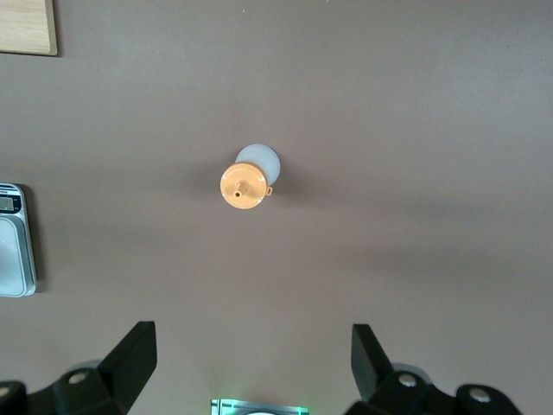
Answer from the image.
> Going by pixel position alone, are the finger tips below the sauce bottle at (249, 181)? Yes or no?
Yes.
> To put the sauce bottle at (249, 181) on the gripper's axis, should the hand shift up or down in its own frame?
It's up.
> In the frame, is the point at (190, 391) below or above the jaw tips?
In the frame, the point at (190, 391) is below the jaw tips.
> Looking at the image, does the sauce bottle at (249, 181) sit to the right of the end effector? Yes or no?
No
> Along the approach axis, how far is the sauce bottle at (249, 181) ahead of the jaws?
22.2 cm along the approach axis.
